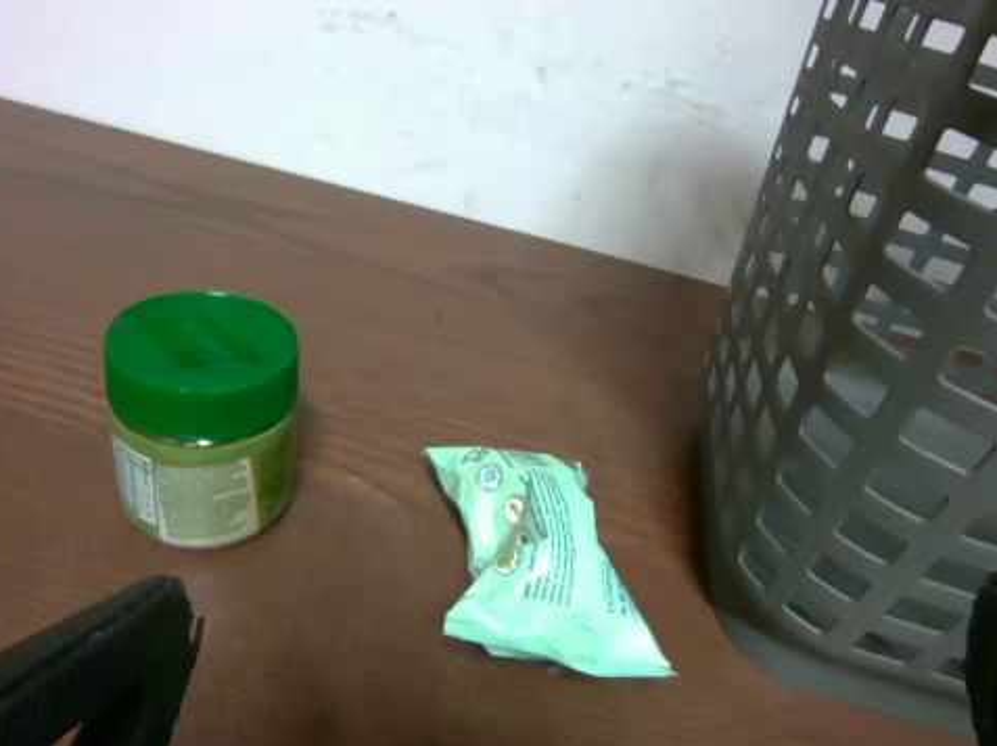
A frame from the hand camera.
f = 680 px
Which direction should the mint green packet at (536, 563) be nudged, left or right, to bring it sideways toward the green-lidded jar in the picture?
left
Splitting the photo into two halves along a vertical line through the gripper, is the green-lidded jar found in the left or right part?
left
